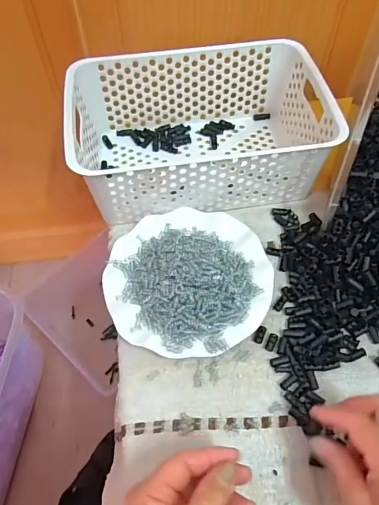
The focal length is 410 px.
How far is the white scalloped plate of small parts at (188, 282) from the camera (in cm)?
45.8
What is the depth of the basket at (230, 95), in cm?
53.8
